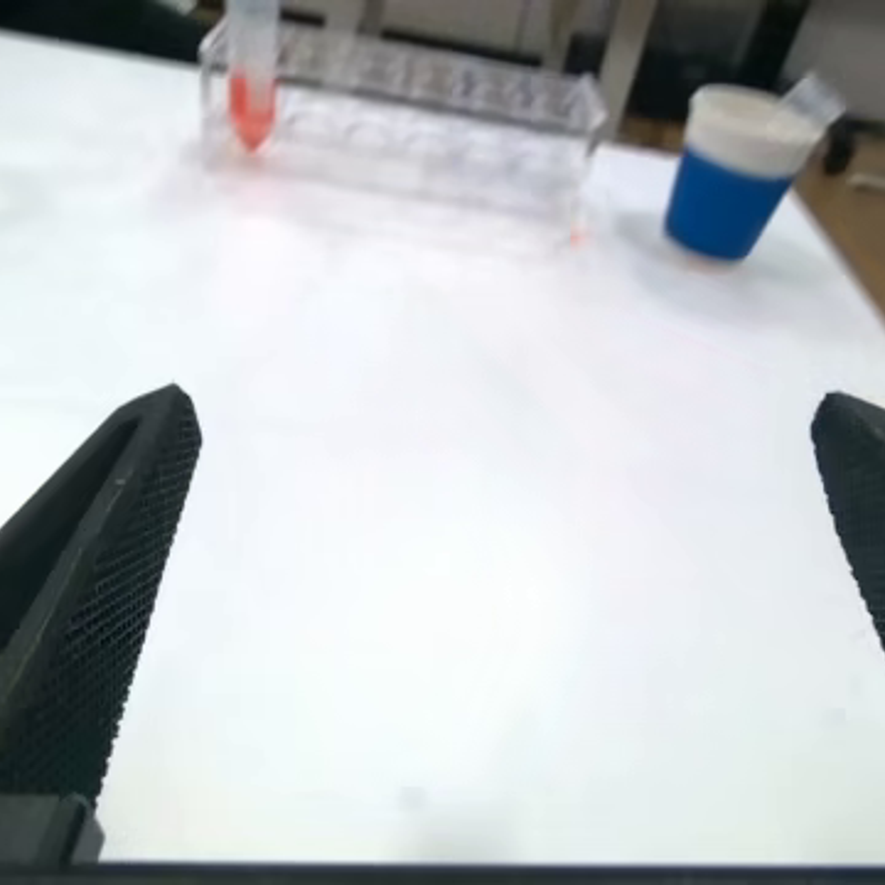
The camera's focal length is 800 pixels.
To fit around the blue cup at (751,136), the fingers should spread 6.3 centimeters.
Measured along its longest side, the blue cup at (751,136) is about 10.3 centimeters.
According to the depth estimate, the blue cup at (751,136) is 44.8 centimeters from the camera.
